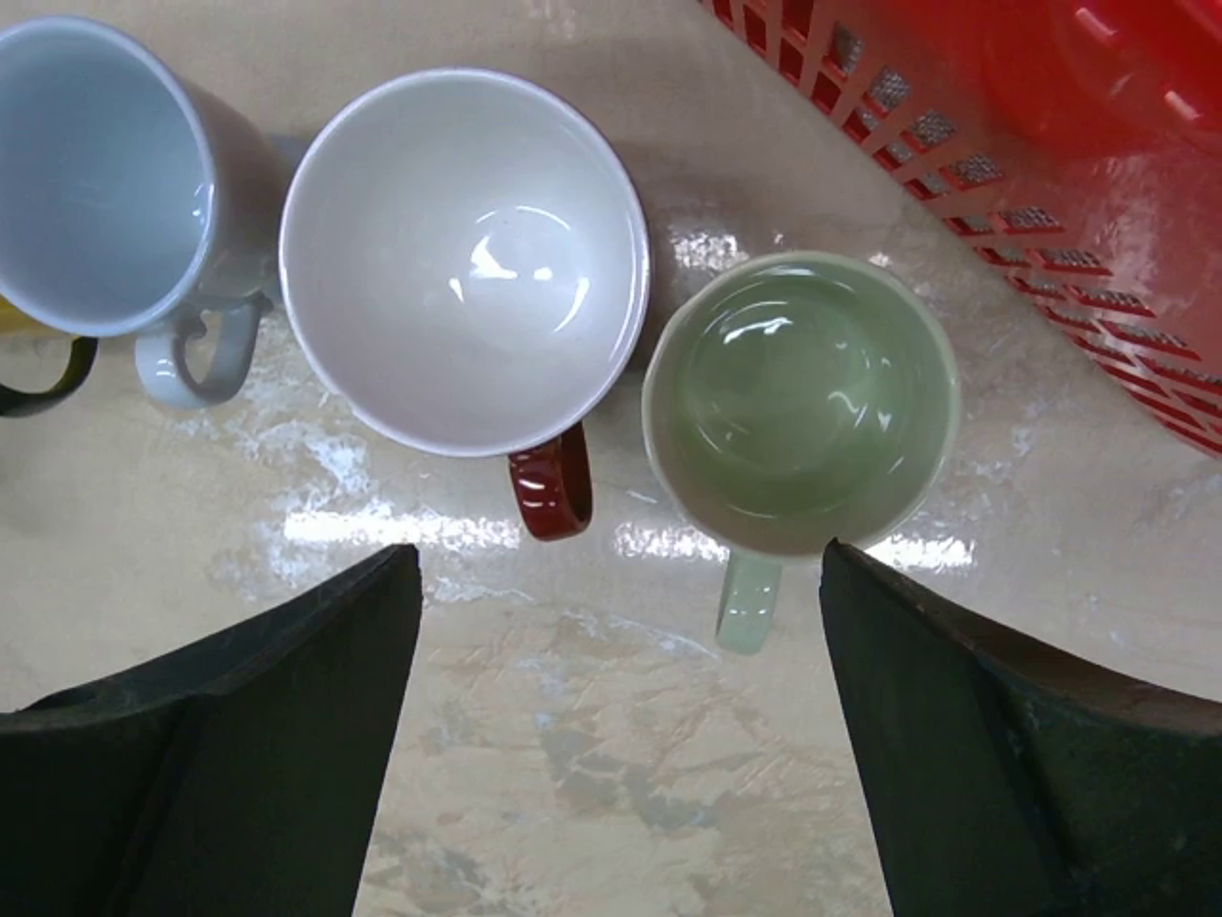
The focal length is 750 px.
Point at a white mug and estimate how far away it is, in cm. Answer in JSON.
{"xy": [142, 191], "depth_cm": 26.3}
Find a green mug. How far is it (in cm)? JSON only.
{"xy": [799, 402], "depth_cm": 28.8}
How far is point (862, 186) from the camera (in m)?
0.275
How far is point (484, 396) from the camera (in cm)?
25.5
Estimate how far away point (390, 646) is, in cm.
13.0
